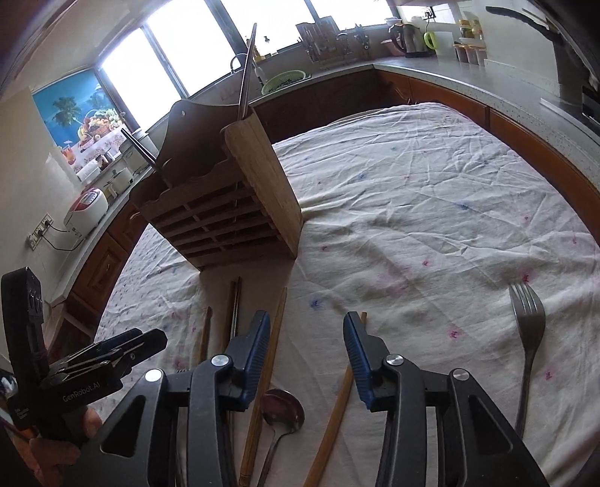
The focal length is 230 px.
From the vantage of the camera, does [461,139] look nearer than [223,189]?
No

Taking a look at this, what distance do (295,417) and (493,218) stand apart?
23.1 cm

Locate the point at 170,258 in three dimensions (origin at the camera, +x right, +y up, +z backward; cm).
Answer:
(-21.9, -0.2, -33.1)

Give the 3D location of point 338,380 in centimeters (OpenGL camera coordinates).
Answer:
(2.2, -8.3, -13.9)

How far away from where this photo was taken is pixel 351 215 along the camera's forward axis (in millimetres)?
235

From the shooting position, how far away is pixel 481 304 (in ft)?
0.420

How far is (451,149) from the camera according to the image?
0.245 m

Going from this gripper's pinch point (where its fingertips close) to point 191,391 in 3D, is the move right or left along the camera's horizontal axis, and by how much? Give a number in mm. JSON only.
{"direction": "left", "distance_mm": 38}

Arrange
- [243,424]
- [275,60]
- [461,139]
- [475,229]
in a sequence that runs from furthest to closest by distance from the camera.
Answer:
[275,60]
[461,139]
[475,229]
[243,424]

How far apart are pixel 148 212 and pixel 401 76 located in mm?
933

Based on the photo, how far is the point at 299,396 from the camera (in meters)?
0.141

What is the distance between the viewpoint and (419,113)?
33.9 centimetres

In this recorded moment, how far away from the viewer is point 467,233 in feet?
0.547

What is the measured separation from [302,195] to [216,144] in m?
0.133

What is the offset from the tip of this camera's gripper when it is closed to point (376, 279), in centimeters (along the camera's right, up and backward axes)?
(5.6, 1.9, -4.8)

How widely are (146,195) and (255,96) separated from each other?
5.446ft

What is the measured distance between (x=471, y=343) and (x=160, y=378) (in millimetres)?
171

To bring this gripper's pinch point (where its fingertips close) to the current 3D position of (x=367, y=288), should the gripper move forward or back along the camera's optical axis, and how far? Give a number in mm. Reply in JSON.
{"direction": "forward", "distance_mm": 47}

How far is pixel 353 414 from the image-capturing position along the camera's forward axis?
0.394ft

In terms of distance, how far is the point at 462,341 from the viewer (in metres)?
0.120

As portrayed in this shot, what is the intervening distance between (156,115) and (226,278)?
2.398 m

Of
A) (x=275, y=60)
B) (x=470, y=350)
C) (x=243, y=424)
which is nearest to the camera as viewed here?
(x=470, y=350)

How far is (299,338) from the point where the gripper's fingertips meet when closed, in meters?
0.050

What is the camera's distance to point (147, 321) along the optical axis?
0.255 meters

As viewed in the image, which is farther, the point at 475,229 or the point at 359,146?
the point at 359,146

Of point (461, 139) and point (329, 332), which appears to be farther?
point (461, 139)

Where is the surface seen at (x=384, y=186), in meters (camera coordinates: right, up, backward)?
(0.091, 0.081, -0.245)
